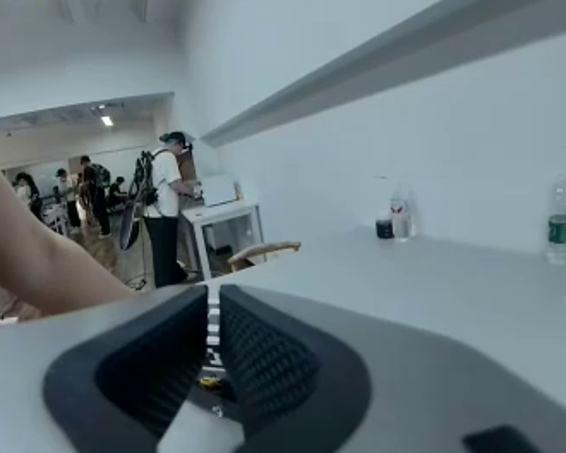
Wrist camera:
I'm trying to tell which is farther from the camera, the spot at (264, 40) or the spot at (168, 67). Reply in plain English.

The spot at (168, 67) lies farther out.

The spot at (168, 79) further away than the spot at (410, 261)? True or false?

True.

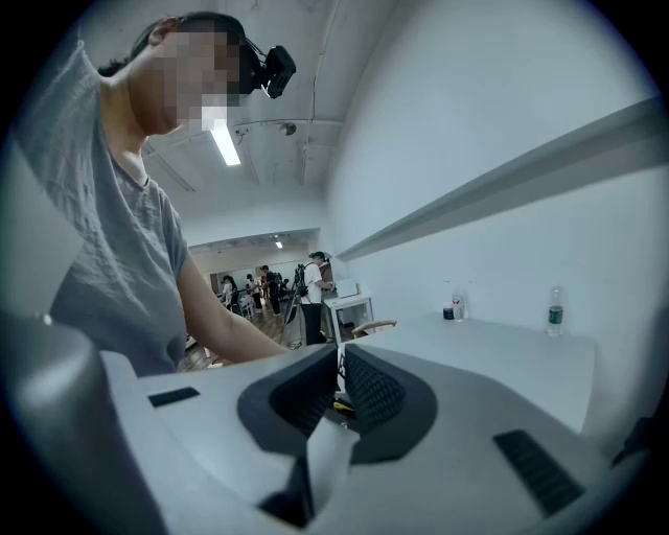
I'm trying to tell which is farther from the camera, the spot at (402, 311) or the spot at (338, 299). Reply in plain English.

The spot at (338, 299) lies farther out.

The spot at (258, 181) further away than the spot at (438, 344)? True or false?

True.

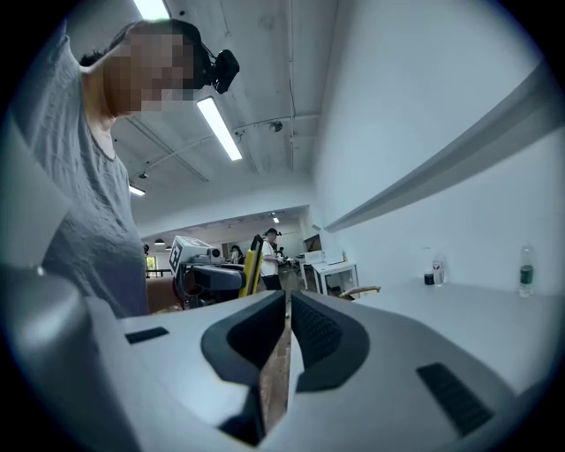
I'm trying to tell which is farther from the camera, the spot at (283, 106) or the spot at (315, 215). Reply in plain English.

The spot at (315, 215) lies farther out.

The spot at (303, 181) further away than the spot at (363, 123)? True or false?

True.

